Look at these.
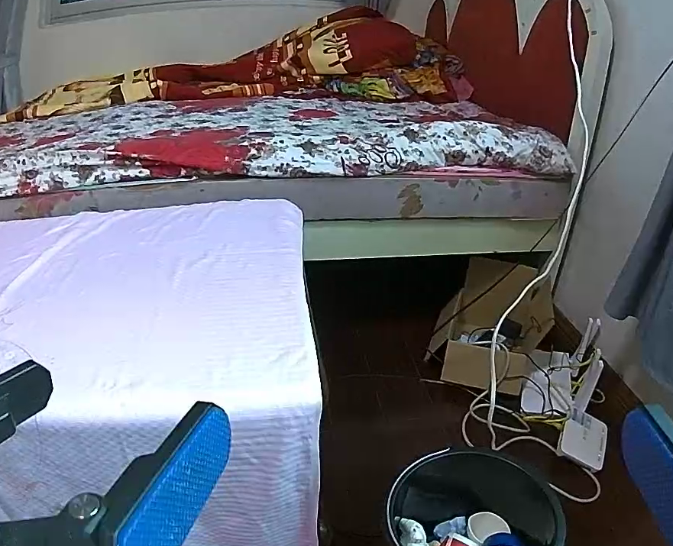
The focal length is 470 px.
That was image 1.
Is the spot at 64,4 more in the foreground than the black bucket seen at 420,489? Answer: No
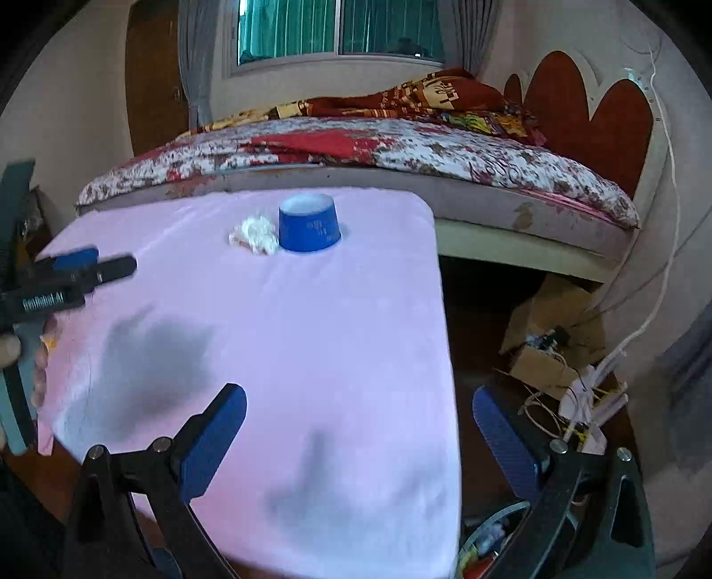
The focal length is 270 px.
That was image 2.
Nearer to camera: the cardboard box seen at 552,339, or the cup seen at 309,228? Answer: The cup
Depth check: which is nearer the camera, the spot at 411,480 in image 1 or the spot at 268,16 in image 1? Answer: The spot at 411,480 in image 1
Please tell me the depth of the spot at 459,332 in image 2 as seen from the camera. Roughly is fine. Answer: 0.81 meters
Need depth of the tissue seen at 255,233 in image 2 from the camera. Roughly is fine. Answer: 0.32 meters
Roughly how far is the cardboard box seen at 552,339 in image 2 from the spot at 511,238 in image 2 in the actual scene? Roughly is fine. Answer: 0.40 meters
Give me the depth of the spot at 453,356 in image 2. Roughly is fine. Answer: 0.75 meters
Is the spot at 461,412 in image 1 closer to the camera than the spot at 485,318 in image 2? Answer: No
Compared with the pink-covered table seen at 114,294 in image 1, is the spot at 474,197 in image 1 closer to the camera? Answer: No
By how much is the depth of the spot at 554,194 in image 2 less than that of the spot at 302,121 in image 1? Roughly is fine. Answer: 0.71 meters
